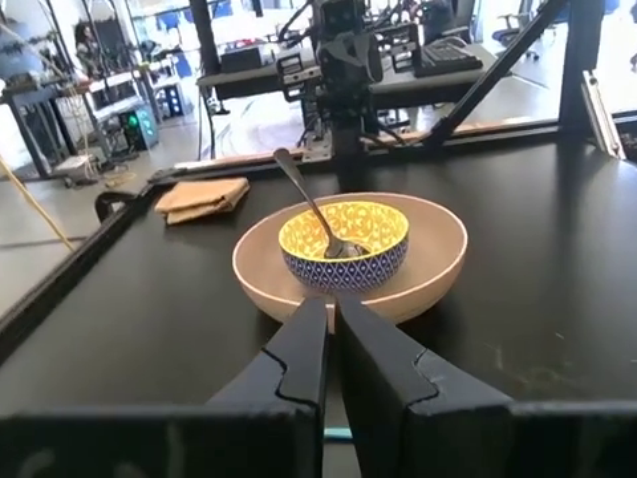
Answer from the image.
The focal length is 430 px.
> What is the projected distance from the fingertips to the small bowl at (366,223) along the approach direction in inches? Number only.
12.9
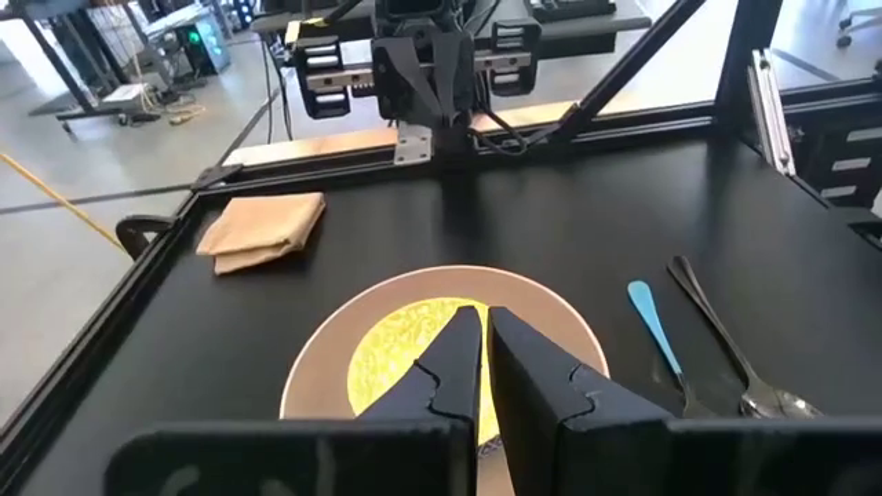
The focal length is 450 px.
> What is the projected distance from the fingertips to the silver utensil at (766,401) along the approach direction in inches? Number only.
5.8
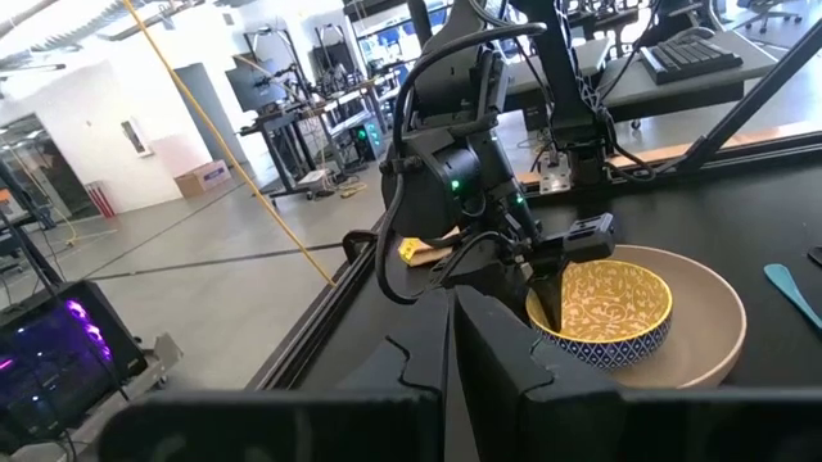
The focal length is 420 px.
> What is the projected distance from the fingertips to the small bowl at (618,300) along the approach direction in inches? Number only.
9.8
